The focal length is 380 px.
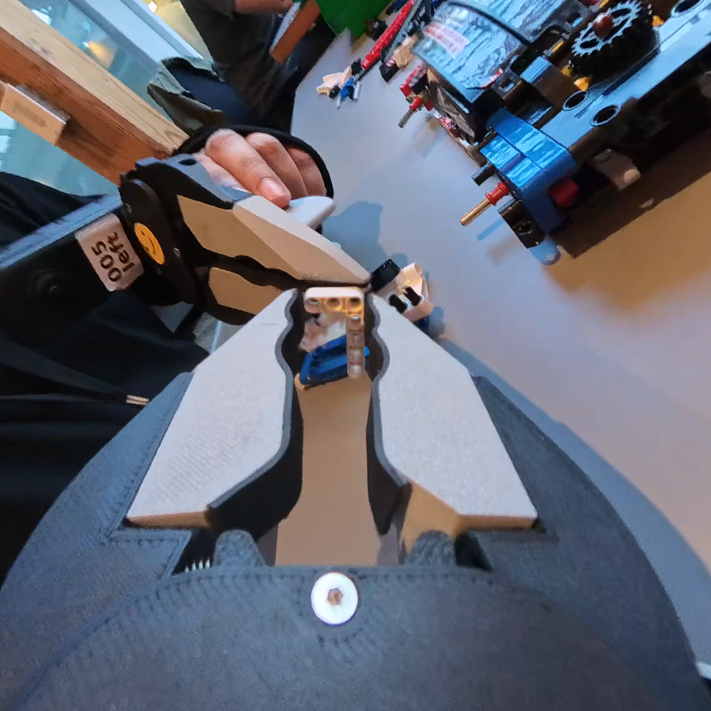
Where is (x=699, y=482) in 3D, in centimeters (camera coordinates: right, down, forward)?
(8.6, 3.1, 10.4)

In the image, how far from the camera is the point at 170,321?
1.742 ft

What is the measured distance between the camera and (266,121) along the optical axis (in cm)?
136.8

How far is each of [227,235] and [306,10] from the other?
81.7 cm

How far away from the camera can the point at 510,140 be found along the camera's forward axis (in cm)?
13.7

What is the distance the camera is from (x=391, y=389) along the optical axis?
0.091 metres

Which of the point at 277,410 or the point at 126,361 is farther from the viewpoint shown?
the point at 126,361

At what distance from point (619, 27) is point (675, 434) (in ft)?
0.392

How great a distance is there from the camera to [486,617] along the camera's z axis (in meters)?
0.051

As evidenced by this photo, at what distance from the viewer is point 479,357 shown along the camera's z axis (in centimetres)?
16.6

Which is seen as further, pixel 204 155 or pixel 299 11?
pixel 299 11

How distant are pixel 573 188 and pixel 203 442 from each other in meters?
0.150

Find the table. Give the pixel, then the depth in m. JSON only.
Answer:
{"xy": [569, 373], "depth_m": 0.138}

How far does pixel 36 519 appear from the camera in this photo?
0.232 meters

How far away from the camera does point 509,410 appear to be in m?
0.088

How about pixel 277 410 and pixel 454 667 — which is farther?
pixel 277 410

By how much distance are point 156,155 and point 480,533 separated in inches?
46.26

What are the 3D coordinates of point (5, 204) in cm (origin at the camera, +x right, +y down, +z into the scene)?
(-33.2, -14.4, 33.6)

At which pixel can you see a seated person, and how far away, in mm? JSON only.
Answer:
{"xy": [232, 27], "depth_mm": 1156}

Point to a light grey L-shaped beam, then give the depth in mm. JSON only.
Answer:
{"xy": [336, 304], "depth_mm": 146}
